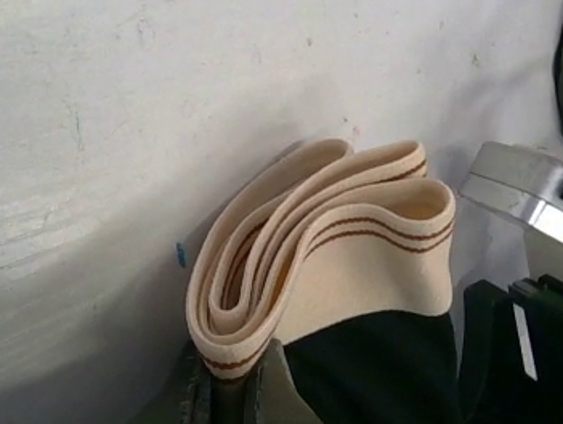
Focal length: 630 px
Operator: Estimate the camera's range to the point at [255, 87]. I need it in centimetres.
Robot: Its depth is about 15.4 centimetres.
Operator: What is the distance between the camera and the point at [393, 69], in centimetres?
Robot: Estimated at 20.2 centimetres.
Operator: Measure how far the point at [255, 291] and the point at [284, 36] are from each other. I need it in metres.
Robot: Best guess: 0.067 metres.
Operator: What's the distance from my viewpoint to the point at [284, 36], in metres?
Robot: About 0.160 metres.
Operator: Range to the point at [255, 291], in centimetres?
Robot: About 13.5 centimetres.
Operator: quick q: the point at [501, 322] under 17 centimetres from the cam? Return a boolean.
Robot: false
